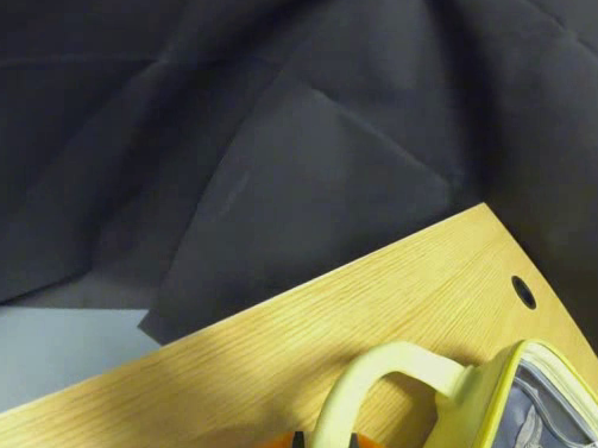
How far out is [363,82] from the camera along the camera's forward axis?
0.604 metres

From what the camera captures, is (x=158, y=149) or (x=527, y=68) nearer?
(x=527, y=68)

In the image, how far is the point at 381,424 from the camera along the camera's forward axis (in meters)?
0.176

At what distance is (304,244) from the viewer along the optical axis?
30.90 inches

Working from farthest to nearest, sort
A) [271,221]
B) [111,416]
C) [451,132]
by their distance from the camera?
[271,221] > [451,132] > [111,416]

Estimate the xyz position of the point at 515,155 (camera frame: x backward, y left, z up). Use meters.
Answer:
(-0.547, -0.349, 0.142)

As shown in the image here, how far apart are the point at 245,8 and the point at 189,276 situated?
27.05 inches

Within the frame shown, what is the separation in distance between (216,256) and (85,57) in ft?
1.893

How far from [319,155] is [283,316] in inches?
21.04

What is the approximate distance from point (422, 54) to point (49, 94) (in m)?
0.558

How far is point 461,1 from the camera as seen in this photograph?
1.570 feet

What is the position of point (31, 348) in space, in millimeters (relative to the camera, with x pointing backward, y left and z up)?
(-685, 637, -295)

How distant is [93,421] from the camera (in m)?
0.108

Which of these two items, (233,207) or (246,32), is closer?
(246,32)

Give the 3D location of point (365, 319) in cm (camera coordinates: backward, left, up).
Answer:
(-22.8, -4.1, -6.7)

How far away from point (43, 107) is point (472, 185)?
69.3 centimetres

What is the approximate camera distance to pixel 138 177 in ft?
2.219

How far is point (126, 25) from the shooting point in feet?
1.268

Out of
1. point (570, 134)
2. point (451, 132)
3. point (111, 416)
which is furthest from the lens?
point (451, 132)

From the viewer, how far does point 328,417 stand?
5.00 inches

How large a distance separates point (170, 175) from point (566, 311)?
31.44 inches

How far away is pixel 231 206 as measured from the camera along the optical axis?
0.777m

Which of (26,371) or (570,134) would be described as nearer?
(570,134)
